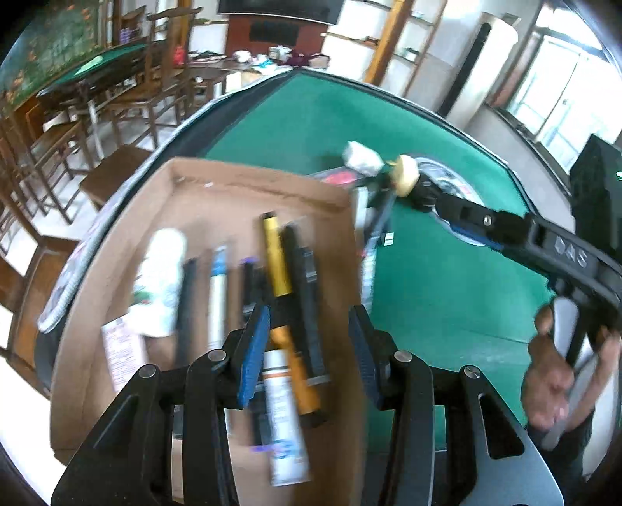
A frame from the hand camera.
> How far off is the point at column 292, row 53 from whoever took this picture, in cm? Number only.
177.2
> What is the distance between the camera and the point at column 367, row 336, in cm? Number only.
8.6
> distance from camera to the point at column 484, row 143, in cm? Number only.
152.4
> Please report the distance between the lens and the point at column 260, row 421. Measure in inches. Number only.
5.1
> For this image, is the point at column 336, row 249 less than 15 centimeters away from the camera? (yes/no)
No
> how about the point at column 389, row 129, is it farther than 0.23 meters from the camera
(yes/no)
Yes
